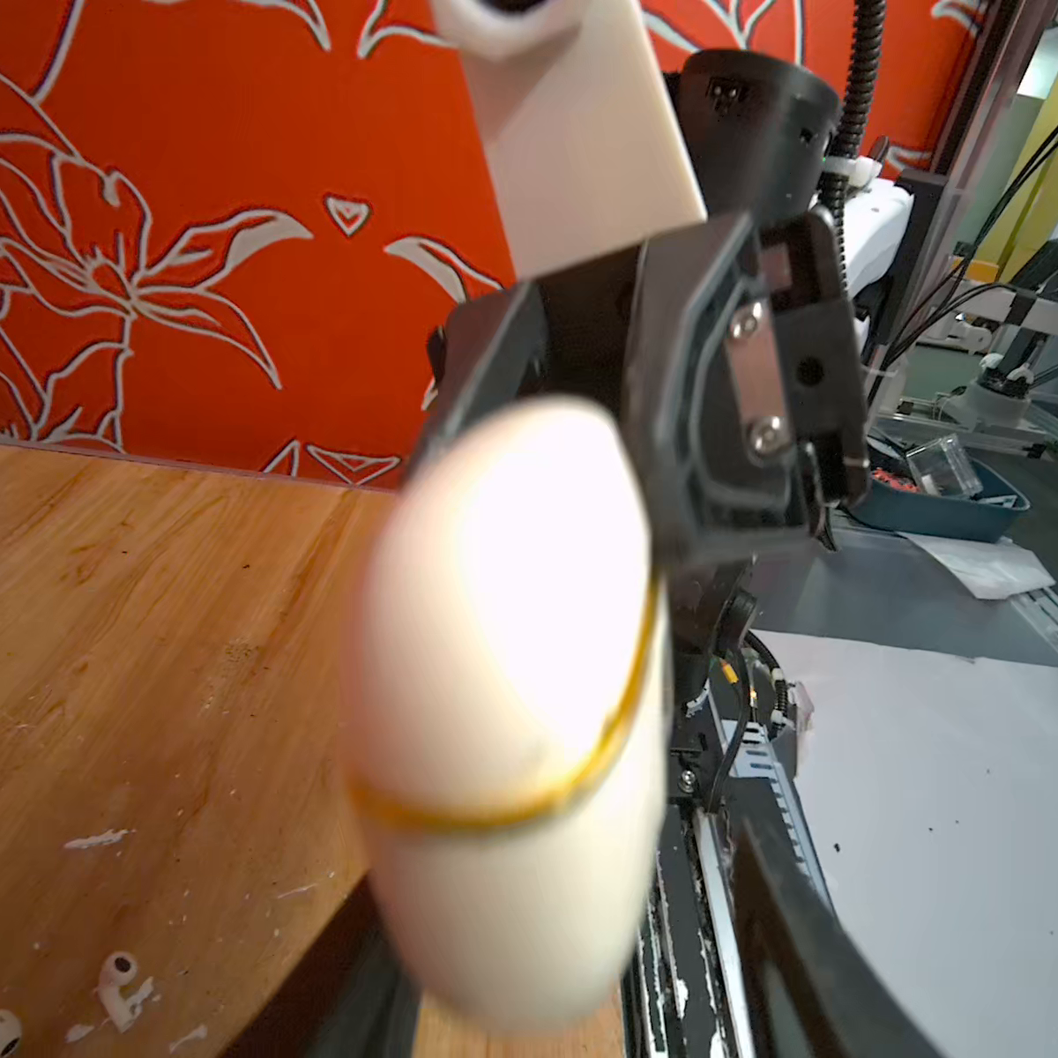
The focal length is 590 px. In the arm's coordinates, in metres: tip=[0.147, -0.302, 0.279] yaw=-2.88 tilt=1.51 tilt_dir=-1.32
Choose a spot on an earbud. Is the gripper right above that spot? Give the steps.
Earbud: at (120, 964)
Where the gripper would land: below the picture
Offset right in the picture ≈ -0.184 m
Offset up in the picture ≈ 0.086 m
Picture right, in the arm's axes = (cos(yaw), sin(yaw)) = (cos(-2.88), sin(-2.88)) = (-0.966, -0.259)
Picture up, in the arm's axes = (-sin(yaw), cos(yaw)) = (0.259, -0.966)
Move = offset right × picture right + offset up × picture up = -0.184 × (-0.966, -0.259) + 0.086 × (0.259, -0.966) = (0.200, -0.035) m
New position = tip + move = (0.147, -0.302) + (0.200, -0.035) = (0.347, -0.337) m
Distance to move = √(0.200² + (-0.035)²) = 0.203 m
Lined up (within 0.02 m)? 0.203 ≥ 0.02, so no
